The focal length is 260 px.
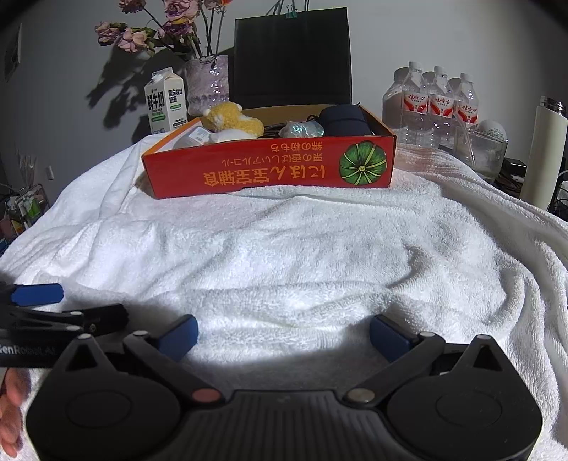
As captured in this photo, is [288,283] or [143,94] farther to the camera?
[143,94]

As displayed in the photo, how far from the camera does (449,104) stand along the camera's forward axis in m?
0.42

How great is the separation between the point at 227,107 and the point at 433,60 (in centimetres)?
47.2

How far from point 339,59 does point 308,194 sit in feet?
1.08

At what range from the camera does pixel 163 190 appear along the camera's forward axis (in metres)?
0.33

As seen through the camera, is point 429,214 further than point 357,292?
Yes

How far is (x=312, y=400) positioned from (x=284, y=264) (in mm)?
142

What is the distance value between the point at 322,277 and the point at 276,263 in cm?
3.6

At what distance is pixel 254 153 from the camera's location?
28.5cm

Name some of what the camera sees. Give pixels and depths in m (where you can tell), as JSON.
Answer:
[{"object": "red cardboard box", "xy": [269, 170], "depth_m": 0.302}, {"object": "yellow plush toy", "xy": [230, 118], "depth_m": 0.362}, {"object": "white packet", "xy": [193, 136], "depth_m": 0.332}, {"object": "black bag", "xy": [293, 52], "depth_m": 0.418}, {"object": "milk carton", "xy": [165, 103], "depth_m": 0.484}, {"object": "white flask", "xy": [543, 152]}]

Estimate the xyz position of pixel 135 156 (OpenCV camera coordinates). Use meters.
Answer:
(-0.260, -0.171, 0.379)

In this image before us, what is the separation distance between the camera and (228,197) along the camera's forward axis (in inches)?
12.72

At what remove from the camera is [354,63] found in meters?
0.47

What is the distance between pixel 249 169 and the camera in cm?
30.2

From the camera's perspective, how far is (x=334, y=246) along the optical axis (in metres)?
0.21

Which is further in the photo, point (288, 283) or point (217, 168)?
point (217, 168)

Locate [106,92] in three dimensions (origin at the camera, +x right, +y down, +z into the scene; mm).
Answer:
(-661, -603, 664)

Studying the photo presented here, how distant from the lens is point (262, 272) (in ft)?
0.61
